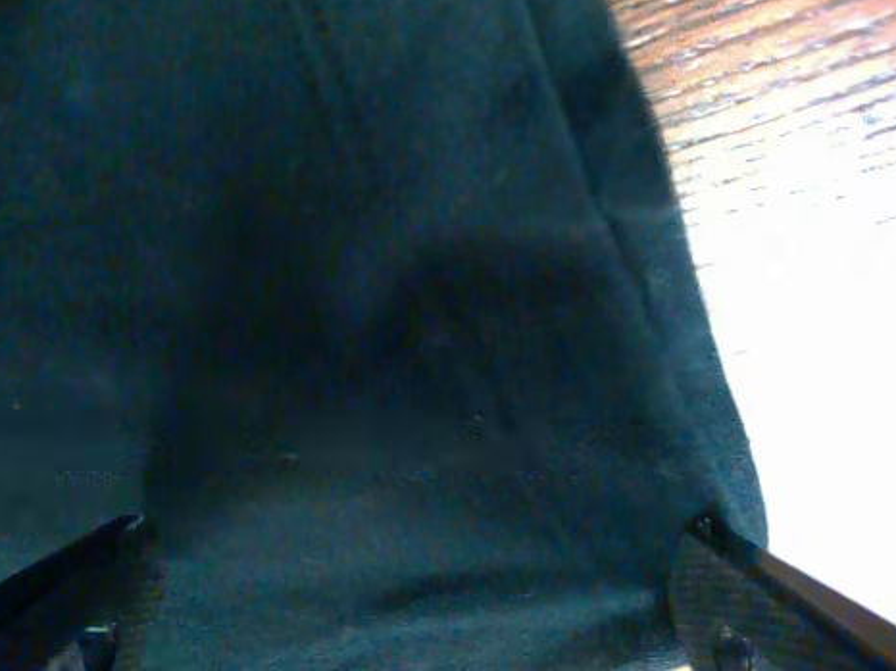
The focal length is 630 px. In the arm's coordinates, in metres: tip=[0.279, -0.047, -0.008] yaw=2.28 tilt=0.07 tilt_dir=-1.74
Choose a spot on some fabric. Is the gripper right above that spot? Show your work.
Fabric: pixel (254, 283)
Spot straight below the gripper: (416, 541)
Gap right in the image ~ -0.022 m
Gap up in the image ~ 0.042 m
Image right, in the arm's axes = (cos(yaw), sin(yaw)) = (cos(2.28), sin(2.28)) = (-0.651, 0.759)
Image up, in the arm's axes = (-sin(yaw), cos(yaw)) = (-0.759, -0.651)
Move = gap right * image right + gap up * image up = -0.022 * (-0.651, 0.759) + 0.042 * (-0.759, -0.651) = (-0.018, -0.044) m
Goal = tip + move = (0.279, -0.047) + (-0.018, -0.044) = (0.261, -0.091) m
Distance to move = sqrt((-0.018)**2 + (-0.044)**2) = 0.048 m
Lined up (within 0.02 m)? 0.048 >= 0.02, so no
